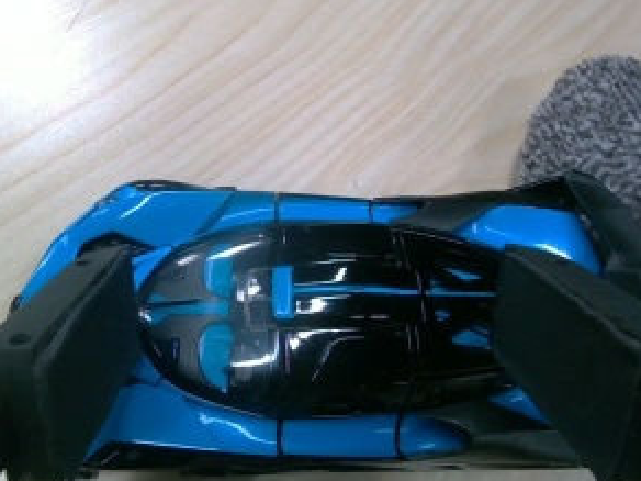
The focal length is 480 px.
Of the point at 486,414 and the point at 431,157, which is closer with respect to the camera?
the point at 486,414

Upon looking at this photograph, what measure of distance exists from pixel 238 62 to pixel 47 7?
78 mm

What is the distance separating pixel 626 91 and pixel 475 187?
0.156ft

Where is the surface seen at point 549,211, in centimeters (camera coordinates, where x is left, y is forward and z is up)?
(-5.4, 12.1, 0.7)

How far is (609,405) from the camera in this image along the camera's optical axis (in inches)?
2.61

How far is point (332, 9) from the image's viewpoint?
0.198m

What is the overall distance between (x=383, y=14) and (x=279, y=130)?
0.080 m

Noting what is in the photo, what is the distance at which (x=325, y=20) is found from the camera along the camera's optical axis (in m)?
0.194

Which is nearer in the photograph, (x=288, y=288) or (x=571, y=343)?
(x=571, y=343)

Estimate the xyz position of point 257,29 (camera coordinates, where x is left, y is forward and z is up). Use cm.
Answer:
(2.5, 18.5, 8.2)

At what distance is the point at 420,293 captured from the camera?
102 millimetres

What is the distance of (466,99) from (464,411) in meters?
0.124

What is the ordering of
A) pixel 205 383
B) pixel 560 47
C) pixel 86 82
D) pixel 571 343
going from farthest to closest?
pixel 560 47 > pixel 86 82 > pixel 205 383 > pixel 571 343

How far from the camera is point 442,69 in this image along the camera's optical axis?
7.52 inches

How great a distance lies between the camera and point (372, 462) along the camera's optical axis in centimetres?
9.8

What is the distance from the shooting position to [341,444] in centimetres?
9.6

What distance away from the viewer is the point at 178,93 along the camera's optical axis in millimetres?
163

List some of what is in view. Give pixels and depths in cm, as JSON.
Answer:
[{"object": "blue toy car", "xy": [319, 310], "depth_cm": 9.6}, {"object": "table", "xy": [242, 88], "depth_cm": 16.9}]
